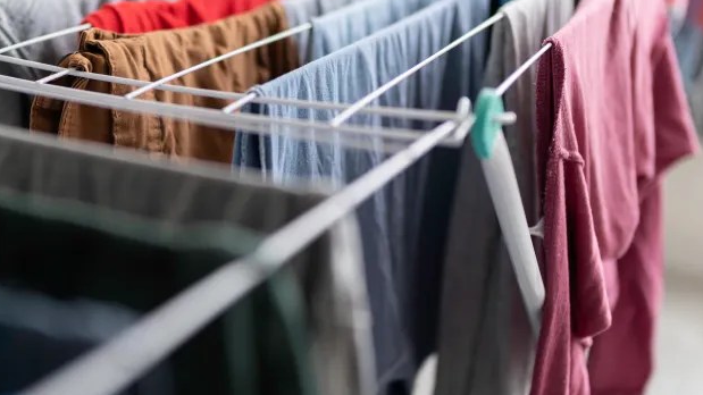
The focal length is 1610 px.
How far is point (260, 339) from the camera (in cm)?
117.8
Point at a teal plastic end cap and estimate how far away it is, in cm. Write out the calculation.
Position in the image: (486, 123)
Edges: (483, 158), (490, 87)
Span in pixels = √((490 − 483)² + (158 − 87)²) = 71 px
Actual span ≈ 6.2 cm
Distance from the camera = focal length × actual span ÷ span in pixels = 1610 × 6.2 ÷ 71 = 140.6 cm
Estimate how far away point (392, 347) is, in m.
1.764
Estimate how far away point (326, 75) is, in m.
1.552
